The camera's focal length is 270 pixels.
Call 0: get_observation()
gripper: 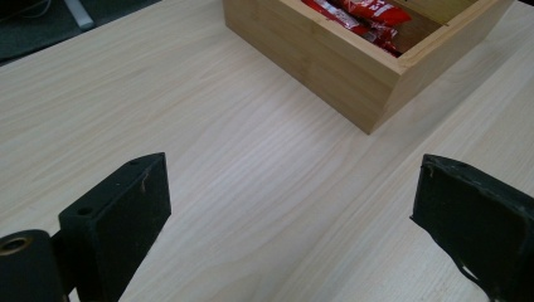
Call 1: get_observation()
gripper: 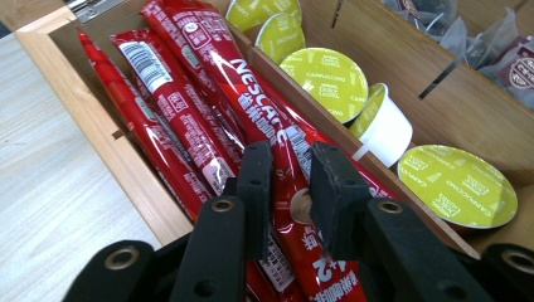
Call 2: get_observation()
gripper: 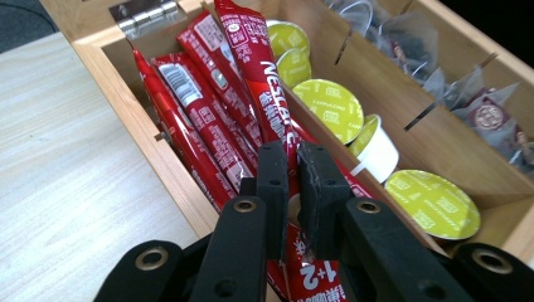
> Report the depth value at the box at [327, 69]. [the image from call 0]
The box at [327, 69] sits 249 millimeters from the camera.
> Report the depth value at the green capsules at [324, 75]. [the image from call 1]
From where the picture was taken, the green capsules at [324, 75] are about 156 millimeters away.
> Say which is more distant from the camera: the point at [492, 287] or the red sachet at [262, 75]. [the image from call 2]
Seen from the camera, of the point at [492, 287] and the red sachet at [262, 75] the further one is the red sachet at [262, 75].
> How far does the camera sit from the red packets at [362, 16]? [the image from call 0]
The scene depth at the red packets at [362, 16] is 228 millimeters.
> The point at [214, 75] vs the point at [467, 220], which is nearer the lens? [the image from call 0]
Between the point at [467, 220] and the point at [214, 75], the nearer to the camera turns out to be the point at [467, 220].
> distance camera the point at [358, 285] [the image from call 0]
The depth of the point at [358, 285] is 185 millimeters.
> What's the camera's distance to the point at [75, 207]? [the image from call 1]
The point at [75, 207] has a depth from the camera of 172 millimeters.
